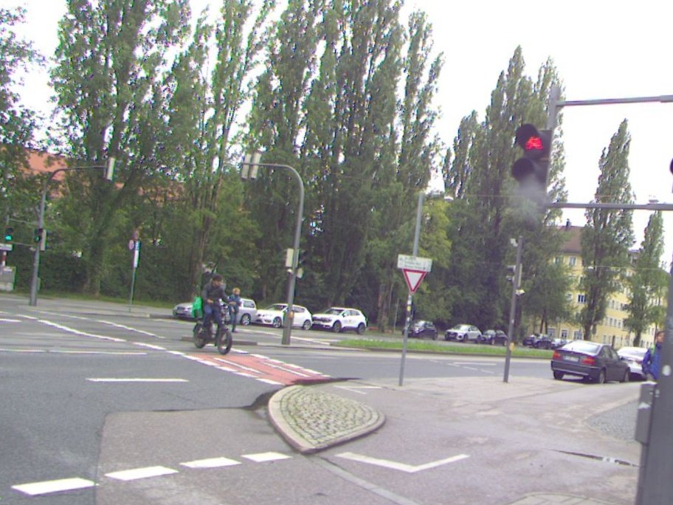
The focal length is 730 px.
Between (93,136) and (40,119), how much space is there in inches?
105

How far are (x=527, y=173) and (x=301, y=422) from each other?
14.2ft

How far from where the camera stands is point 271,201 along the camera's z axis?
183ft

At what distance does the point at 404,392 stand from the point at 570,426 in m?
3.82

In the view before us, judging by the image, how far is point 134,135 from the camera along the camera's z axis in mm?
44078

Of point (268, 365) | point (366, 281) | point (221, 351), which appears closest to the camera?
point (268, 365)

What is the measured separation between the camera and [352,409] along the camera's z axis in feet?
33.8

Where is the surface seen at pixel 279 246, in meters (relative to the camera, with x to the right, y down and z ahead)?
(-3.88, -0.33, 55.04)

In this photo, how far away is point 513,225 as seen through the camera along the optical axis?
233 ft

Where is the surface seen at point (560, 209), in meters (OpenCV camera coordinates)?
(1.99, -0.39, 6.36)

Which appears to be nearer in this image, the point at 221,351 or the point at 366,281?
the point at 221,351

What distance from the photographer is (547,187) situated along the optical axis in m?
6.12

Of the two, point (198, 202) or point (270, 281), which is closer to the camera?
point (198, 202)

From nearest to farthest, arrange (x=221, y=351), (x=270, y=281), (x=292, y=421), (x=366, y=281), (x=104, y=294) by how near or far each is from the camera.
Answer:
(x=292, y=421)
(x=221, y=351)
(x=104, y=294)
(x=270, y=281)
(x=366, y=281)

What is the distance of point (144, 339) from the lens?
20078 millimetres

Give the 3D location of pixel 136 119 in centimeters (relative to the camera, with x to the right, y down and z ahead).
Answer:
(-1006, -651, 4201)

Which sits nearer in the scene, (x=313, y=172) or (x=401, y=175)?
(x=401, y=175)

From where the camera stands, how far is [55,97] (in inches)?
1630

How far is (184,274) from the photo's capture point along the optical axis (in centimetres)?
5108

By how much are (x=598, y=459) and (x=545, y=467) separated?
113 cm

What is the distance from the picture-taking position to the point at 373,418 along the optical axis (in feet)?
32.2

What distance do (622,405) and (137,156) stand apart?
35.0m

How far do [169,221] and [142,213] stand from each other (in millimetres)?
1558
